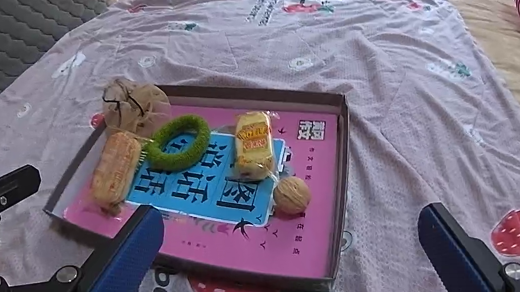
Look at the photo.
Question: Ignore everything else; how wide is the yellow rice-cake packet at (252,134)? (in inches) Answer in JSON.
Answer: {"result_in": 1.5}

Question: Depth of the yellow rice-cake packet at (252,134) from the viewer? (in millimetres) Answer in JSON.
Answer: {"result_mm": 323}

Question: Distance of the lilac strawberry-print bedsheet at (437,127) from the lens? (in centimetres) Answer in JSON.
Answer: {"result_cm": 35.3}

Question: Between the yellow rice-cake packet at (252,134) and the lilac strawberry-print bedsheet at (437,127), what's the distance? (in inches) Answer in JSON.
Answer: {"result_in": 8.8}

